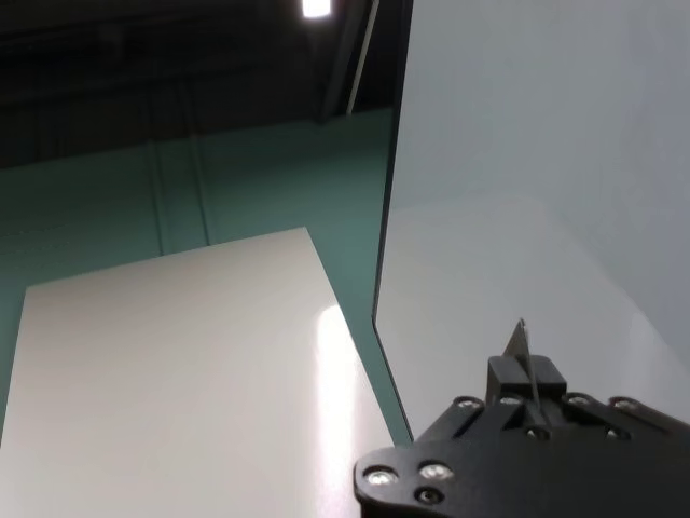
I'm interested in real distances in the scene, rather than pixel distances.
What's the spatial distance between pixel (x=267, y=307) and pixel (x=263, y=259)? Answer: 0.18 m.
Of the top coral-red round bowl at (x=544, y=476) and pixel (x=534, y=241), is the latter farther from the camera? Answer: No top coral-red round bowl visible.
How much distance lies between pixel (x=107, y=312) and pixel (x=266, y=179), point to point? Answer: 0.68 m.
Locate a white panel with one point. Answer: (x=174, y=378)
